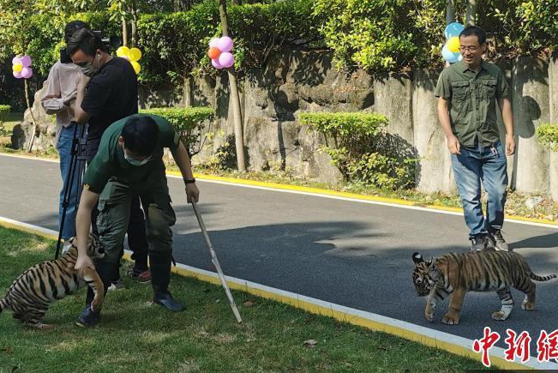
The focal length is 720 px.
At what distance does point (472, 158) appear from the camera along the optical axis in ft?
22.5

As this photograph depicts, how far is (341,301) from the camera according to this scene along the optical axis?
5.85m

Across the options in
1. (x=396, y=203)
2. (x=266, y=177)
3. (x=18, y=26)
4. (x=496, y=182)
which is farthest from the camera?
(x=18, y=26)

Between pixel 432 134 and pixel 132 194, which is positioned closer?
pixel 132 194

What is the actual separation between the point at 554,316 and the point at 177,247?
4.03 m

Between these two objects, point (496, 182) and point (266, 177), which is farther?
point (266, 177)

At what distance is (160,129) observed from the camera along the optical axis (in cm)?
506

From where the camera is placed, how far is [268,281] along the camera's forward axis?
6.49m

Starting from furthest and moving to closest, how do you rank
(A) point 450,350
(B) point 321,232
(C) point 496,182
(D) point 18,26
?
(D) point 18,26 > (B) point 321,232 > (C) point 496,182 > (A) point 450,350

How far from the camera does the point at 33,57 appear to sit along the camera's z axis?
18634 mm

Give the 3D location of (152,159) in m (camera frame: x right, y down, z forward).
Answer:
(-0.91, -0.20, 5.18)

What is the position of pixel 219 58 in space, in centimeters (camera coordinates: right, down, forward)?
(-107, -232, 1317)

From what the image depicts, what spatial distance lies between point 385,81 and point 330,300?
254 inches

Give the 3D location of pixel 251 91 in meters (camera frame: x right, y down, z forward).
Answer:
(-0.54, -1.86, 14.16)

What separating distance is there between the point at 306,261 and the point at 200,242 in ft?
4.82

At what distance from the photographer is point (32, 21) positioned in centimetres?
1839

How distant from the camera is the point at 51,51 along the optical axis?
1760 centimetres

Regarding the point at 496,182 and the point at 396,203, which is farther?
the point at 396,203

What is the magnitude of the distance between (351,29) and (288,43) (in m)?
2.06

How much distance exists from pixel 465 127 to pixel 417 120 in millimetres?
4457

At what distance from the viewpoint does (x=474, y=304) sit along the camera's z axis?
5.60 metres

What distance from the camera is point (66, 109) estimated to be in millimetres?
6843

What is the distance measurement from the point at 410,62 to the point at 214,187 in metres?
3.74
